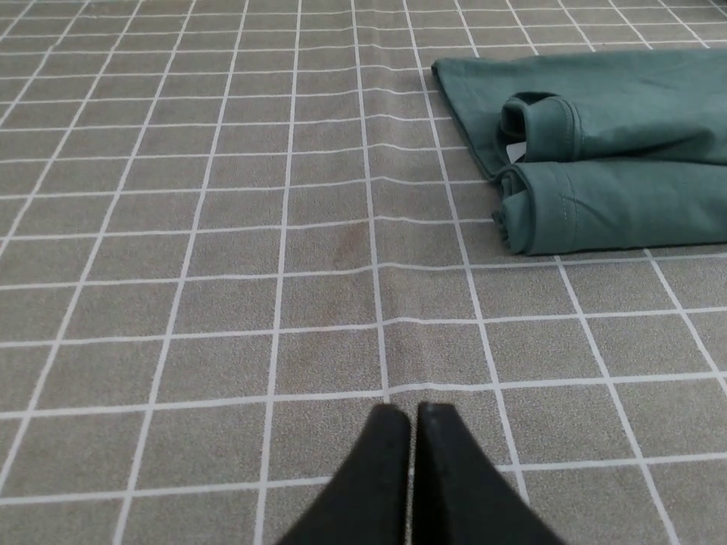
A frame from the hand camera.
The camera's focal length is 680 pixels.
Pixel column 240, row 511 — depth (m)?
It's 0.246 meters away.
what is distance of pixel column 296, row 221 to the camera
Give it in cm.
About 37.7 centimeters from the camera.
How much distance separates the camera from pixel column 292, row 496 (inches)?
Pixel column 292, row 496 sits about 9.8 inches away.
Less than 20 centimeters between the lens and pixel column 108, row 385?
no
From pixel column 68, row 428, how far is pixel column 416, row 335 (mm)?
I get 147 millimeters.
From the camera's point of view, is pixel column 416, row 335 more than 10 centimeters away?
yes
